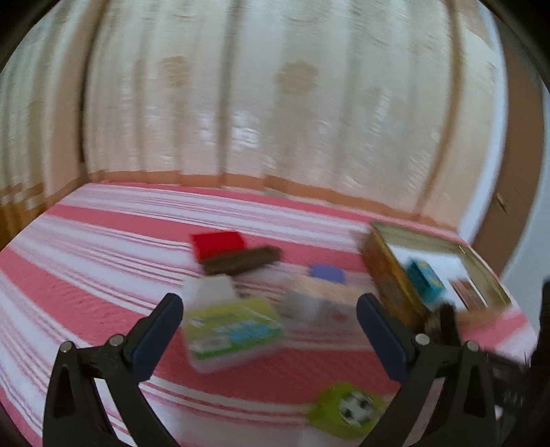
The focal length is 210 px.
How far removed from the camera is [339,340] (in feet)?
0.602

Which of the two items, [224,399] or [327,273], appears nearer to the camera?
[224,399]

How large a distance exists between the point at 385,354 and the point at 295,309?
120 millimetres

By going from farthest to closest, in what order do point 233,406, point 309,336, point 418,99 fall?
point 418,99 > point 309,336 > point 233,406

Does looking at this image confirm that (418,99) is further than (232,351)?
Yes

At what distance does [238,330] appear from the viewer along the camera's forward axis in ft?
0.506

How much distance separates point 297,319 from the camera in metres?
0.193

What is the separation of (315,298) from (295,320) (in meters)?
0.044

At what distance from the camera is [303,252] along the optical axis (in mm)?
307

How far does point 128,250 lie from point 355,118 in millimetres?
478

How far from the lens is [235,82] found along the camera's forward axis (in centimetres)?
30.4

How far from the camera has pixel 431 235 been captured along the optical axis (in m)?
0.323

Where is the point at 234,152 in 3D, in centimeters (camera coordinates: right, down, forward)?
(-6.9, -16.7, 39.6)

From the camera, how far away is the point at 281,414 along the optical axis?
0.117m

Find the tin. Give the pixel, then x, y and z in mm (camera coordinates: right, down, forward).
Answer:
[388, 275], at (146, 48, 225)

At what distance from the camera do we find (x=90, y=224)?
0.899ft

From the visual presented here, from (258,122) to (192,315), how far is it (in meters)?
0.349

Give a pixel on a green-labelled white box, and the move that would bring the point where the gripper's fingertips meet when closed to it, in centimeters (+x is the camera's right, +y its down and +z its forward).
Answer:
(230, 330), offset (-3.0, 4.0, 2.3)

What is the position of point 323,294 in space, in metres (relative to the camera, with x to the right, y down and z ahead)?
(0.049, 0.053, 0.180)
